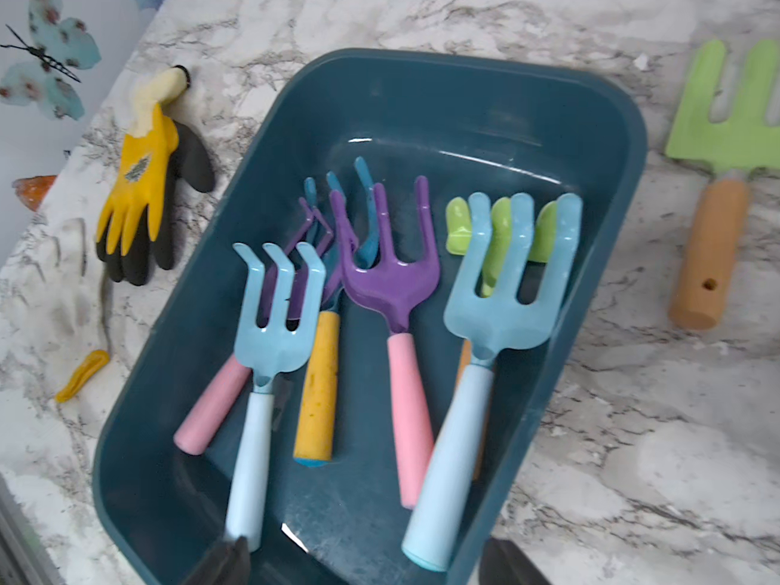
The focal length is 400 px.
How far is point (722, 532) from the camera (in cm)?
20.2
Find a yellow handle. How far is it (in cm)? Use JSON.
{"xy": [319, 392], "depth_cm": 27.8}
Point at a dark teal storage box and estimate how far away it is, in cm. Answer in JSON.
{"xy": [498, 128], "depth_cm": 26.8}
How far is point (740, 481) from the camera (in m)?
0.205
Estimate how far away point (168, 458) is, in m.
0.315
